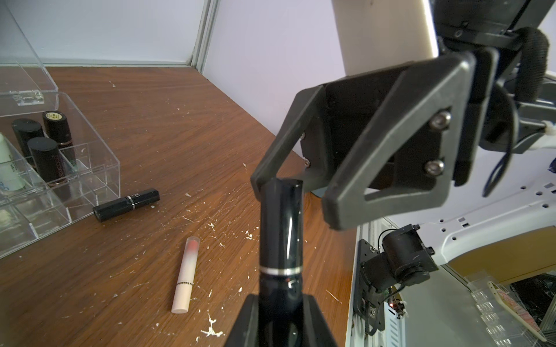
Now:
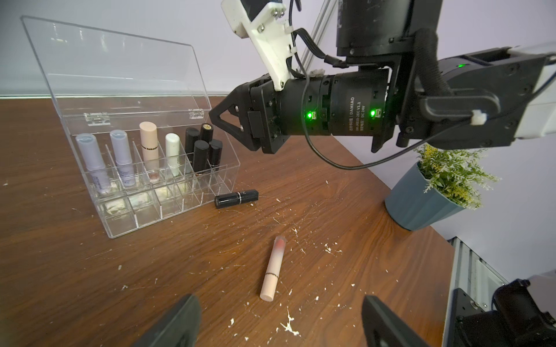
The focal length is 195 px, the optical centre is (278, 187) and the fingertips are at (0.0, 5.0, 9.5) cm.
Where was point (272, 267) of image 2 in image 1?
[183, 275]
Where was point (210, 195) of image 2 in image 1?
[86, 206]
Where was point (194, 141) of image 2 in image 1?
[26, 140]
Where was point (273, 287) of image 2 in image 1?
[187, 297]
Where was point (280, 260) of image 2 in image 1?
[194, 264]
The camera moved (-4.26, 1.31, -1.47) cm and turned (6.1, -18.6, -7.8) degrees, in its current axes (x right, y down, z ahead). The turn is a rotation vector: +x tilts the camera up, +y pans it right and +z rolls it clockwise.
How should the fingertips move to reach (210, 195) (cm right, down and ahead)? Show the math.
Same point in image 1: (86, 206)
Lens distortion: small
With the camera's turn undone = (86, 206) rotated by (-6.1, 18.6, 7.8) degrees = (180, 204)
Disparity in x = 180 - 210 = -30 px
Pixels from centre = 180 - 278 = -98 px
Depth = (focal length * move right - pixels from centre * move ahead) / disparity = (195 * (-4.26) - (-98) * (-1.47)) / (-30) = (-830.7 - 144.06) / (-30) = -974.76 / (-30) = 32.5 cm
Right of the camera: about -11.2 cm
Down from the camera: about 1.1 cm
Offset = (right, down, depth) - fingertips = (-11.2, 1.1, 32.5) - (0.0, 5.0, 9.5) = (-11.2, -3.9, 23.0) cm
Is that point where the fingertips would close? no
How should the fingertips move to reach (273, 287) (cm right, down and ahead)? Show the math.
Same point in image 1: (187, 297)
Lens distortion: small
With the camera's turn undone = (187, 297) rotated by (-6.1, 18.6, 7.8) degrees = (238, 304)
Disparity in x = 238 - 273 = -35 px
Pixels from centre = 238 - 278 = -40 px
Depth = (focal length * move right - pixels from centre * move ahead) / disparity = (195 * (-4.26) - (-40) * (-1.47)) / (-35) = (-830.7 - 58.8) / (-35) = -889.5 / (-35) = 25.4 cm
Right of the camera: about -0.6 cm
Down from the camera: about 12.1 cm
Offset = (right, down, depth) - fingertips = (-0.6, 12.1, 25.4) - (0.0, 5.0, 9.5) = (-0.6, 7.1, 15.9) cm
Is that point where the fingertips would close? no
